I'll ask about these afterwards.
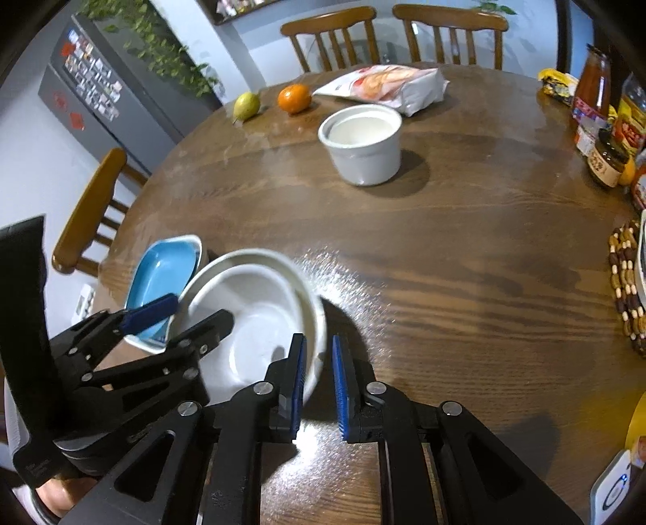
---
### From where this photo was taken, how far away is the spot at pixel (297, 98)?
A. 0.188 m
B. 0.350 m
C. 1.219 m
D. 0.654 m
B. 0.350 m

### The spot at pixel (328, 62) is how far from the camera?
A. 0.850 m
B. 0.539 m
A. 0.850 m

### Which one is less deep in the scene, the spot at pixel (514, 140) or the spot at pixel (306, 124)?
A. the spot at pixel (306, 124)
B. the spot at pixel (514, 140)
B. the spot at pixel (514, 140)

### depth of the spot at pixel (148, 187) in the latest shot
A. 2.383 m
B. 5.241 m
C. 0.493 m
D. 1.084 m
C. 0.493 m

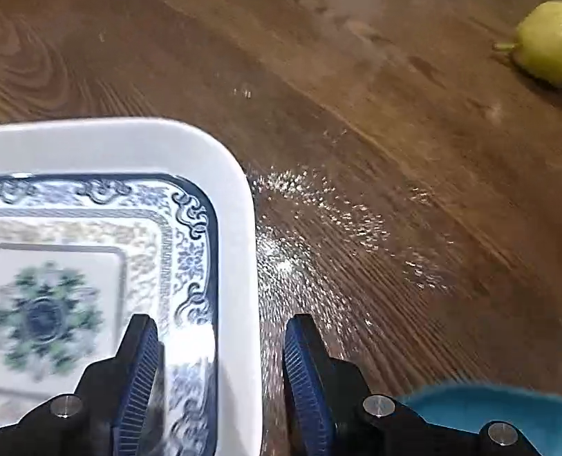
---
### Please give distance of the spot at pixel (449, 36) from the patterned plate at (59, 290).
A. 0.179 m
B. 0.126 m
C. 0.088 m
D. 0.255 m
D. 0.255 m

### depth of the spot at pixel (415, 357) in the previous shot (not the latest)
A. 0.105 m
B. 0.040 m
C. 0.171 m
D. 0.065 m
C. 0.171 m

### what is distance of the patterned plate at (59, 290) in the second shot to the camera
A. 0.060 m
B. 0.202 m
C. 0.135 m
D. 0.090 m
C. 0.135 m

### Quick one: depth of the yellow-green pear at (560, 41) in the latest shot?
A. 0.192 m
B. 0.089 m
A. 0.192 m

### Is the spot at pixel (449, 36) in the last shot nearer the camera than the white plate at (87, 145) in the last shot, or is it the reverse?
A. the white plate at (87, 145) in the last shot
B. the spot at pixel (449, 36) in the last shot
A. the white plate at (87, 145) in the last shot

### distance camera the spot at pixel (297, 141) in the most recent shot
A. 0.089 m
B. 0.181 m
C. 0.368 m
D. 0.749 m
B. 0.181 m

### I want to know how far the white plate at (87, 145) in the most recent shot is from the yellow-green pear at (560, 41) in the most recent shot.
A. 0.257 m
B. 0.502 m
A. 0.257 m

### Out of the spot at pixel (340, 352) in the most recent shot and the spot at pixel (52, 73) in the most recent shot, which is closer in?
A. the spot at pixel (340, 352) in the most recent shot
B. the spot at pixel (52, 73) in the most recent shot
A. the spot at pixel (340, 352) in the most recent shot

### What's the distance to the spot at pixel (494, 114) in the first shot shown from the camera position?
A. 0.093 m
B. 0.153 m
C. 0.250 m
C. 0.250 m

